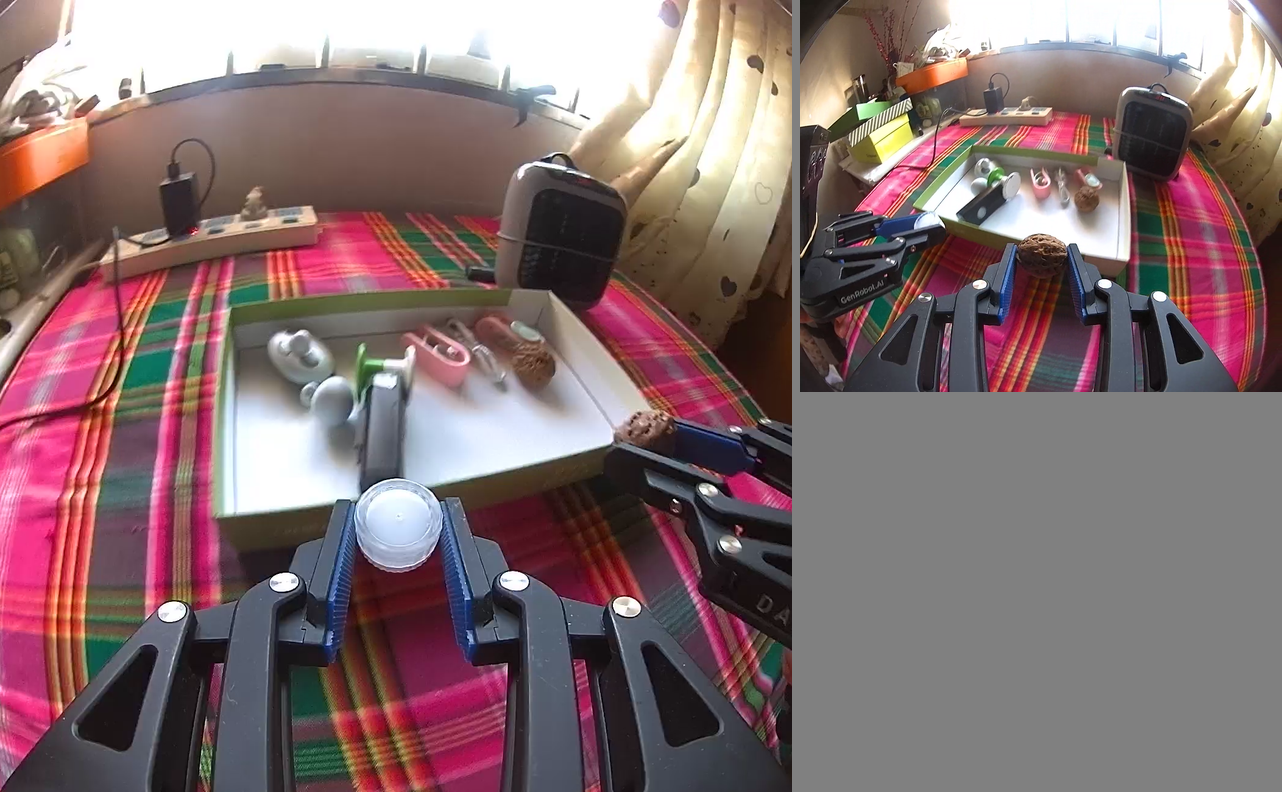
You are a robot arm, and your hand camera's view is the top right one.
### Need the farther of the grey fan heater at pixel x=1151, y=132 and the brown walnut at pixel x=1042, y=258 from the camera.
the grey fan heater

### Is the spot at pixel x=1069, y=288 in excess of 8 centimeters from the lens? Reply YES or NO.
YES

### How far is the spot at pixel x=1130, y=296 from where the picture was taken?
about 7 centimeters

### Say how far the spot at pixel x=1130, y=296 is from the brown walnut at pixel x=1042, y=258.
about 5 centimeters

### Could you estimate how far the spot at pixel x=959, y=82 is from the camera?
about 52 centimeters

